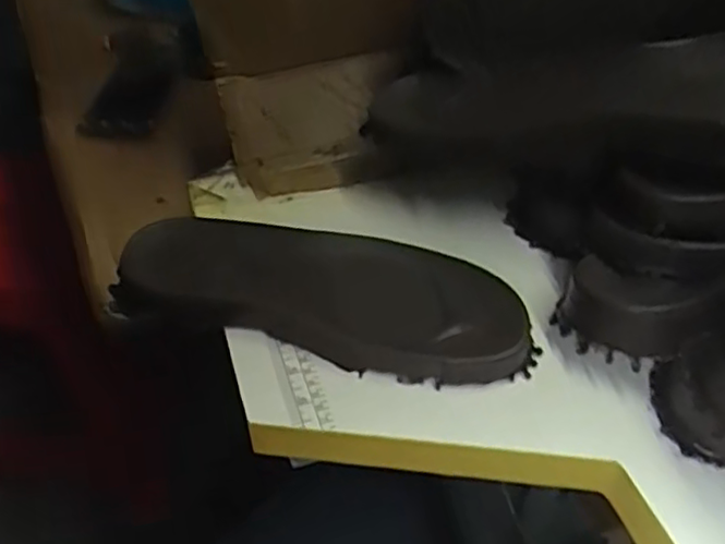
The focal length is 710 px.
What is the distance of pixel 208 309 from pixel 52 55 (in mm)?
770

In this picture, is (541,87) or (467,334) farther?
(541,87)

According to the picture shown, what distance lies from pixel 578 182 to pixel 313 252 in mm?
197

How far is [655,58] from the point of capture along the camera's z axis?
1.809 ft

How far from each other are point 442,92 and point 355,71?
0.096m

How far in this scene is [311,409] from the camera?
0.455m

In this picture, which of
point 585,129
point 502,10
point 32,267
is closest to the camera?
point 585,129

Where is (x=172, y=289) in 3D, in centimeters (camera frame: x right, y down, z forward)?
(-13.0, 1.2, 48.4)

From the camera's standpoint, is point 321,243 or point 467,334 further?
point 321,243

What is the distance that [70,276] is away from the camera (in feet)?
5.518

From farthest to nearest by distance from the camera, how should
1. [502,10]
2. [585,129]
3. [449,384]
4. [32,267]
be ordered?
[32,267] → [502,10] → [585,129] → [449,384]

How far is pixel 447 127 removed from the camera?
620 millimetres

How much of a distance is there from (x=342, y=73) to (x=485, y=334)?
30.3cm

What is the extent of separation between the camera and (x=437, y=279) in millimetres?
509

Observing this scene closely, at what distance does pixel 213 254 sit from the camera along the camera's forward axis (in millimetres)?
514

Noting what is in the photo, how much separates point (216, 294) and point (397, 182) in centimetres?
20.8

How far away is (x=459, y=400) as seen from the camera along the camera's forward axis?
1.542 ft

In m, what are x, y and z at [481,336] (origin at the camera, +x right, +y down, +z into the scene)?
(0.078, 0.043, 0.474)

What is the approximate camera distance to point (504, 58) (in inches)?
23.68

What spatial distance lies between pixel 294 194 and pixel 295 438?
23.1 centimetres

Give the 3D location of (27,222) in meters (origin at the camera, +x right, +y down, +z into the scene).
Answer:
(-0.732, -0.108, 1.528)

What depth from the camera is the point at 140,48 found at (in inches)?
36.17

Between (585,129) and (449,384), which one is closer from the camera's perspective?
(449,384)
